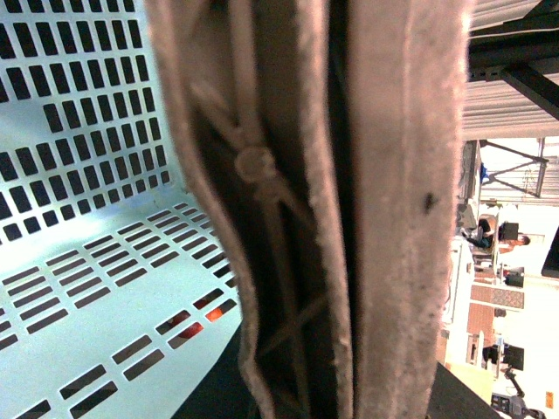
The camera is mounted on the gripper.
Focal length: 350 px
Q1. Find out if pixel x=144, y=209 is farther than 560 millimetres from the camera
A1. no

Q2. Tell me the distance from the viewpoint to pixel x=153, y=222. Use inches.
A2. 11.8 inches

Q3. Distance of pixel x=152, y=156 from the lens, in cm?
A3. 30.3 centimetres

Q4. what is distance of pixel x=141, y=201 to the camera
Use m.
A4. 0.304 metres

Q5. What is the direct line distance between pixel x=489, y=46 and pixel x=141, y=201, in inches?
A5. 27.7 inches

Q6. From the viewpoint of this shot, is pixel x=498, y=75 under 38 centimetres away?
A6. no

